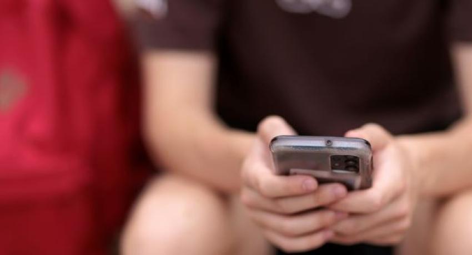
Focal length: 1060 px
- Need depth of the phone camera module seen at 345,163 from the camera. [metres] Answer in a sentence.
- Looking through the camera, the phone camera module seen at 345,163 is about 0.804 metres away.
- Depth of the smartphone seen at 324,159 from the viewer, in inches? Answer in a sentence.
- The camera sees the smartphone seen at 324,159 at a depth of 31.5 inches.
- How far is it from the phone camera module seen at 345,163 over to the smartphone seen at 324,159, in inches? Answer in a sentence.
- distance from the phone camera module seen at 345,163 to the smartphone seen at 324,159 is roughly 0.7 inches
